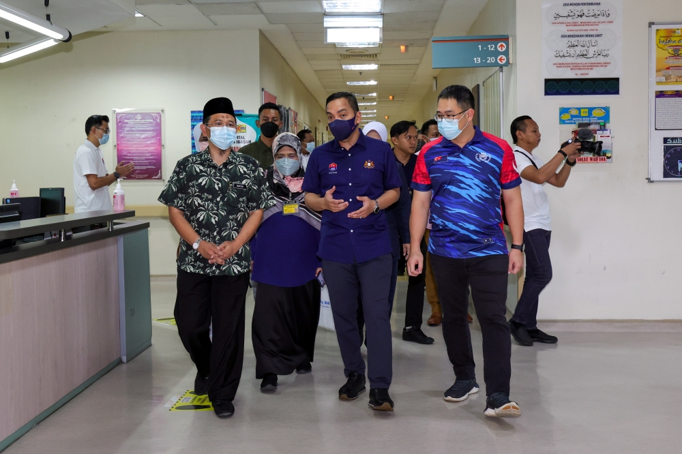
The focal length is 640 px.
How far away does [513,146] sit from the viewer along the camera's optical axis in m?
5.27

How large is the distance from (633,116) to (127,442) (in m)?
4.50

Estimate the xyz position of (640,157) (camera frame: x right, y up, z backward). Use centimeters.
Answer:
(246, 57, -525)

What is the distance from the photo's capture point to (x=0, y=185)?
8.10 meters

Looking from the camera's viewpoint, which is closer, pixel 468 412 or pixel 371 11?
pixel 468 412

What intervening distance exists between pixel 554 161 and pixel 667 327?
182cm

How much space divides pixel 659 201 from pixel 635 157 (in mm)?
416

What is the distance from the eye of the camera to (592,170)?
208 inches

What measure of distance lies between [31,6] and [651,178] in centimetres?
564

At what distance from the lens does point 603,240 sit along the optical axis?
5.30 m

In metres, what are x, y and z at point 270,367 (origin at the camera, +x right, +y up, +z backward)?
(-0.41, -0.83, -3.74)

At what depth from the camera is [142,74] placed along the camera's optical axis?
26.3 feet

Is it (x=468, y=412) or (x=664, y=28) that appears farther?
(x=664, y=28)

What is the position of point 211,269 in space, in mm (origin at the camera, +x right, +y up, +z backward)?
(-663, -218, -3250)

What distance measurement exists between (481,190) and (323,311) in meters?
1.82

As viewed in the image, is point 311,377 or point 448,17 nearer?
point 311,377

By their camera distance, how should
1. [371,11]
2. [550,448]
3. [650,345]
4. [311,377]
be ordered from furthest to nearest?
[371,11] > [650,345] > [311,377] > [550,448]

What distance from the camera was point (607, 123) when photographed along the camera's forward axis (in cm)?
522

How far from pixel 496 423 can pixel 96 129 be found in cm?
435

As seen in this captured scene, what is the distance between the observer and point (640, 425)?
10.2 ft

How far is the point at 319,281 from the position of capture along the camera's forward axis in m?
3.95

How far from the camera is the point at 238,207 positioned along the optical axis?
3312 millimetres

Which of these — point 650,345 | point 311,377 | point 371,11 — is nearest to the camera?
point 311,377
